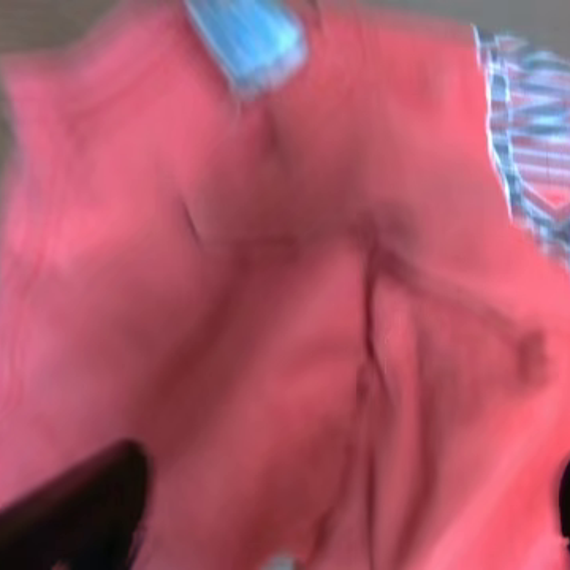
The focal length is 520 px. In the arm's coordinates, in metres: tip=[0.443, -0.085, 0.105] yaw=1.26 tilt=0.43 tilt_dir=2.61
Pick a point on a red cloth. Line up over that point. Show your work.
Red cloth: at (281, 306)
Spot straight below the gripper: (329, 364)
Error right in the picture ≈ -0.019 m
Error up in the picture ≈ 0.022 m
Picture right, in the arm's axes = (cos(yaw), sin(yaw)) = (cos(1.26), sin(1.26)) = (0.306, 0.952)
Picture up, in the arm's axes = (-sin(yaw), cos(yaw)) = (-0.952, 0.306)
Move = error right × picture right + error up × picture up = -0.019 × (0.306, 0.952) + 0.022 × (-0.952, 0.306) = (-0.027, -0.011) m
Target = tip + move = (0.443, -0.085) + (-0.027, -0.011) = (0.416, -0.096) m
Distance to move = √((-0.027)² + (-0.011)²) = 0.029 m
Already lined up (within 0.02 m)? 0.029 ≥ 0.02, so no
